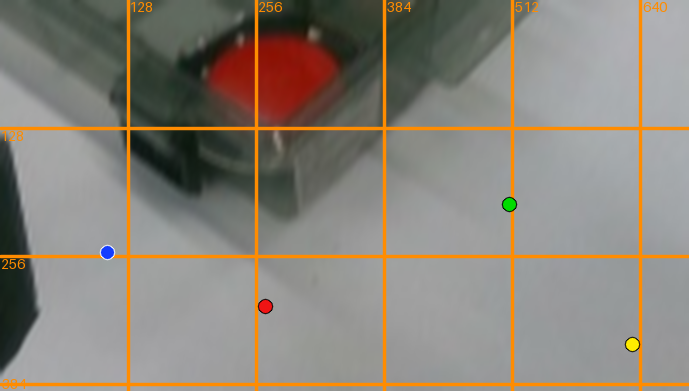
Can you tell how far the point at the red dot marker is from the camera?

18.7 cm or so.

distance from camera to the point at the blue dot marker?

It's 19.7 cm away.

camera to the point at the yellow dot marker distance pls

Roughly 17.9 cm.

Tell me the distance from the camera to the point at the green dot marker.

20.4 cm, roughly.

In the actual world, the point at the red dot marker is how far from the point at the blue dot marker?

About 4.6 cm.

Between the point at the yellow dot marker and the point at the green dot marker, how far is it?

Roughly 4.8 cm.

